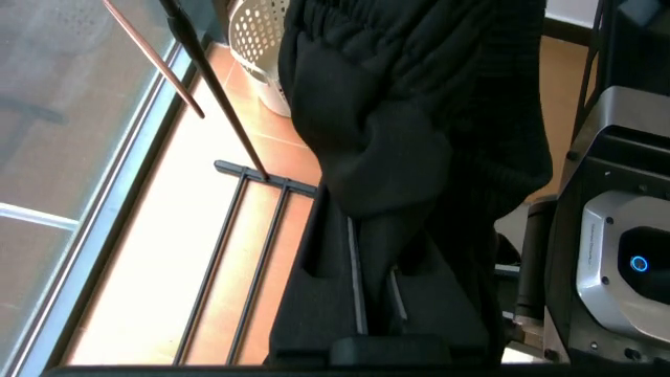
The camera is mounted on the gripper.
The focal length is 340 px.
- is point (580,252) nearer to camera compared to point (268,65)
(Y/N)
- Y
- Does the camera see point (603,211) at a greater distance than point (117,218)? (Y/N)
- N
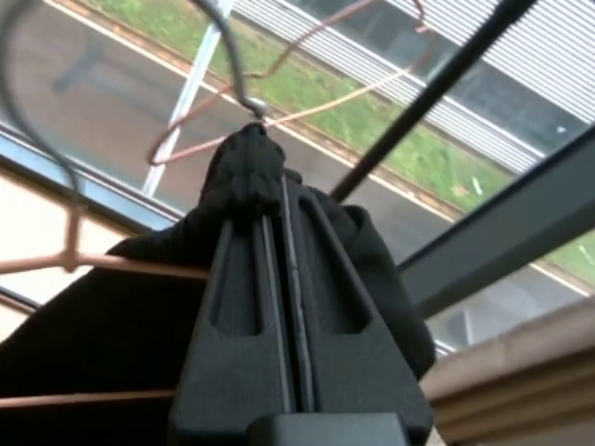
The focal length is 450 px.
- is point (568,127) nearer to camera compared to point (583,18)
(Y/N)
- N
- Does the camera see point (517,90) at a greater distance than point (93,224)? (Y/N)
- N
